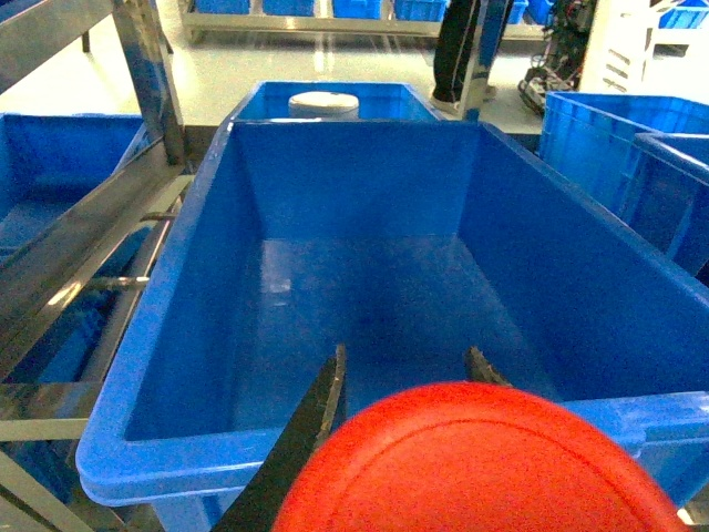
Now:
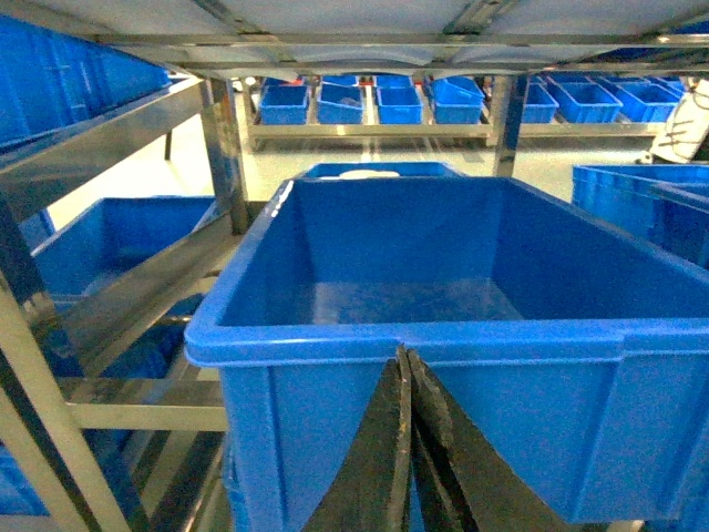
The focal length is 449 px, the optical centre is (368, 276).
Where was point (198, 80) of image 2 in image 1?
out of view
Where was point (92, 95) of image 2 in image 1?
out of view
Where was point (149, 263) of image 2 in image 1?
[61, 219]
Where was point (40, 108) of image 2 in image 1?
out of view
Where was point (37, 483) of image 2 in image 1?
out of view
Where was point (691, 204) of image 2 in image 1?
[678, 164]
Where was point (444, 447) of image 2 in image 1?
on the gripper
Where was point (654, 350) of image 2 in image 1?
[673, 438]
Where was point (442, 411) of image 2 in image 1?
on the gripper
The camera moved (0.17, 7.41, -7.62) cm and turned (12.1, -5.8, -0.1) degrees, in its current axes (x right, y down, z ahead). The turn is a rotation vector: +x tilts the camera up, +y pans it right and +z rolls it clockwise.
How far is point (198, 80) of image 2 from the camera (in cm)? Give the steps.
In image 1: out of view, so can't triangulate
Depth by eye ≈ 95.1 cm
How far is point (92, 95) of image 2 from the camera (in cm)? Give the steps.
In image 1: out of view, so can't triangulate
Depth by eye ≈ 68.1 cm
